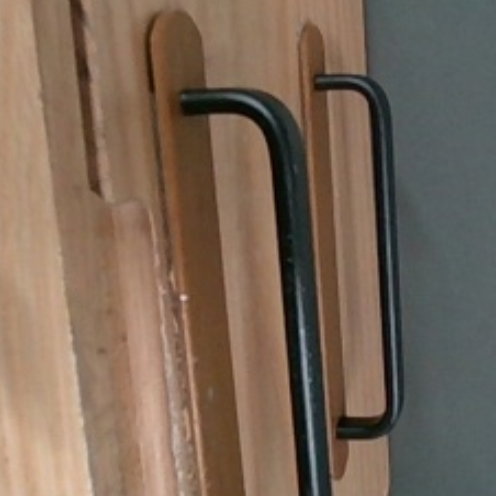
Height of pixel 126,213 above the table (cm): 30.5
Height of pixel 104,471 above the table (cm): 32.9
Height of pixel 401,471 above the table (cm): 0.0
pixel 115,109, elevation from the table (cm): 30.7
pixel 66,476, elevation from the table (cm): 33.6
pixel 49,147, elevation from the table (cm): 33.4
